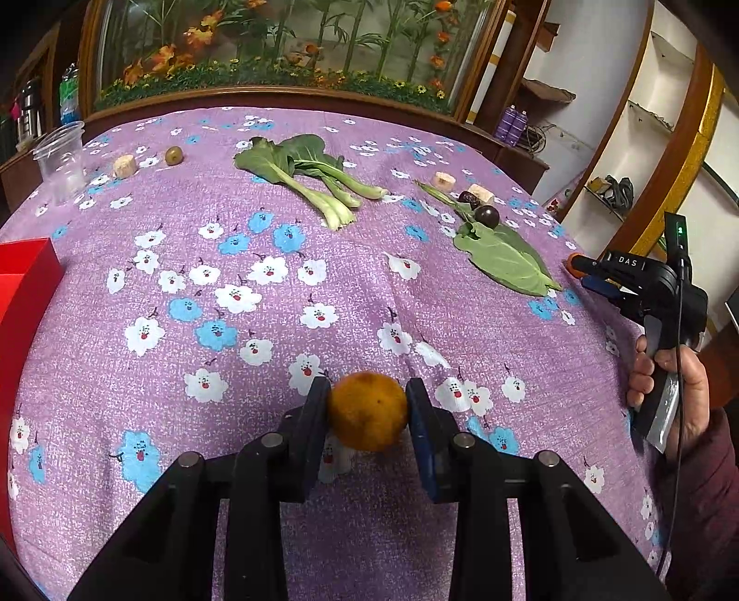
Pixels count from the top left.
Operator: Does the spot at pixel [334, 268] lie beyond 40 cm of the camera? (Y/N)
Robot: N.
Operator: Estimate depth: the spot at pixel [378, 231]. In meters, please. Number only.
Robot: 0.216
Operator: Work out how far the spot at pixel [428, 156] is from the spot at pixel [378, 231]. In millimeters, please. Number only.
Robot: 314
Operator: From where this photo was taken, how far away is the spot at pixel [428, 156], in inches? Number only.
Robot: 17.0
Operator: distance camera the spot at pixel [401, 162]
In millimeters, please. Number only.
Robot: 366
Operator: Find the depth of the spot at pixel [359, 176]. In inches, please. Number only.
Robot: 11.6
